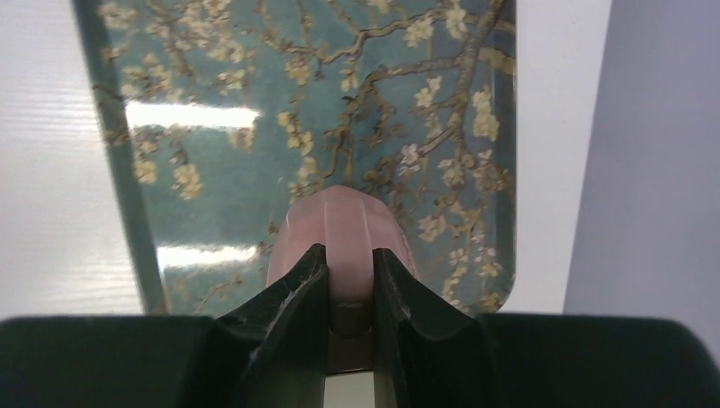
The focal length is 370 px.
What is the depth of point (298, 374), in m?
0.07
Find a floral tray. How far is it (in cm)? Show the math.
Location: (273, 99)
Endpoints: (109, 157), (514, 157)
Apparent size = 514 - 109 = 405 px
Actual size ~ 31.8 cm
Depth = focal length * actual size / apparent size = 370 * 31.8 / 405 = 29.1 cm
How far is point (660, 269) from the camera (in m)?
0.32
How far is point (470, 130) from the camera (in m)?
0.31
